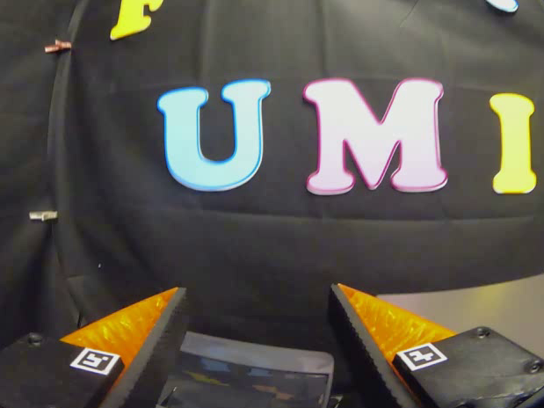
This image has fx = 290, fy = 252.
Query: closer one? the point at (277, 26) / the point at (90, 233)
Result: the point at (277, 26)
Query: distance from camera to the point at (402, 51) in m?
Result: ~0.582 m
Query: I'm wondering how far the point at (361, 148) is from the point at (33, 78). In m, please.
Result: ~1.153 m
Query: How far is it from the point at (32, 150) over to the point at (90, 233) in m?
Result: ~0.404 m
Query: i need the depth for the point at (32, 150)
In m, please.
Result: ~0.736 m
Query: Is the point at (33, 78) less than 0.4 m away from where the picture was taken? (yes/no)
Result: no
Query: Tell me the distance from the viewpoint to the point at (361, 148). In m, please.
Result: ~0.647 m
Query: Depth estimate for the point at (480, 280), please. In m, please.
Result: ~0.625 m
